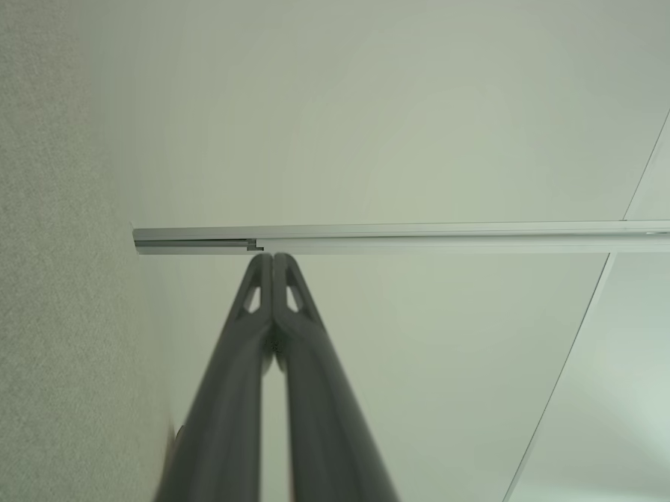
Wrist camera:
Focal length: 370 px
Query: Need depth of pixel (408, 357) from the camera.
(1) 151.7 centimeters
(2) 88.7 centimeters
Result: 2
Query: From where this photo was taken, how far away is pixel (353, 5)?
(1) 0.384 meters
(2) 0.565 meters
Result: 2
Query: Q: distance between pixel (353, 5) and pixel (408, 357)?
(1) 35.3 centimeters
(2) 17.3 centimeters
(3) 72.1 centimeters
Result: 3
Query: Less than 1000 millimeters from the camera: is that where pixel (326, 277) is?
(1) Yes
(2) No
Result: 1
